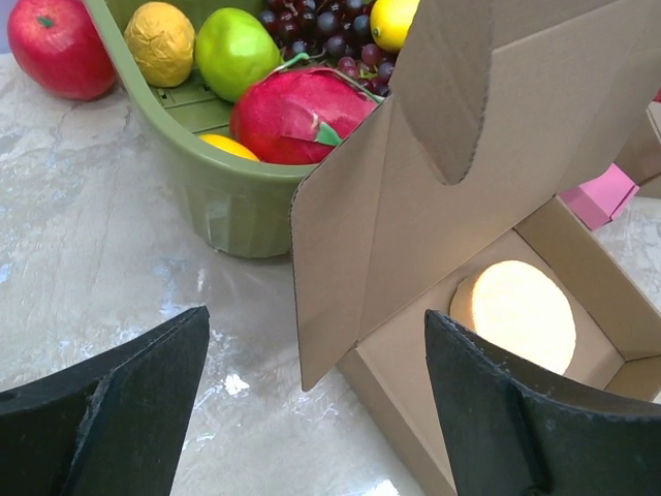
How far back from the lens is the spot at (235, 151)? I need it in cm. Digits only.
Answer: 28.3
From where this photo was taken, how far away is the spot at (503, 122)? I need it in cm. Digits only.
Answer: 21.4
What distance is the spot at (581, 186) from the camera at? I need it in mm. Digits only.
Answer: 455
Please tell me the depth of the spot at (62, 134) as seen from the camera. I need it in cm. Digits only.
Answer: 34.0
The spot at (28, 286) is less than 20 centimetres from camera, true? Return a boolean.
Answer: false
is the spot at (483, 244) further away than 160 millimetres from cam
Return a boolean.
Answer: true
